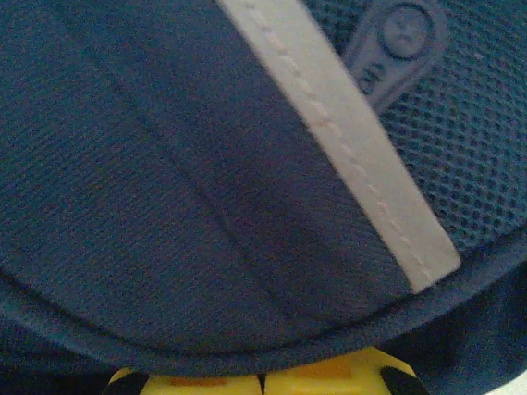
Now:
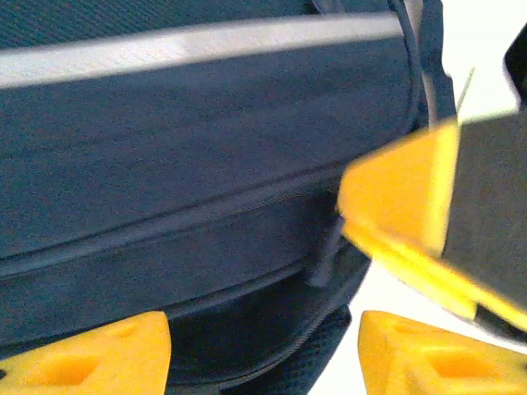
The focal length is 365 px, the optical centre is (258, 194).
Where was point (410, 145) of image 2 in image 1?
moved
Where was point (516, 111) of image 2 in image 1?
moved
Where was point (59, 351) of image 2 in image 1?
on the gripper
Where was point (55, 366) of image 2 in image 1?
on the gripper
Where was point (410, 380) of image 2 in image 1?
on the gripper
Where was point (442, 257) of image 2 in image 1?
moved
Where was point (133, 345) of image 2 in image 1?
on the gripper
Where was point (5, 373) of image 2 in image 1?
on the gripper
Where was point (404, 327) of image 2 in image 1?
on the gripper
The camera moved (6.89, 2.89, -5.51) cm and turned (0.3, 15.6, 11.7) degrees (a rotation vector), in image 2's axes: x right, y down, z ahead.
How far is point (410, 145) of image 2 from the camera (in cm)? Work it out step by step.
Match in image 1: it moved, so can't triangulate
Depth by eye ≈ 9.9 cm
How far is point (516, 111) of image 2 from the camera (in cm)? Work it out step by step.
Match in image 1: it moved, so can't triangulate
Depth by eye ≈ 8.8 cm
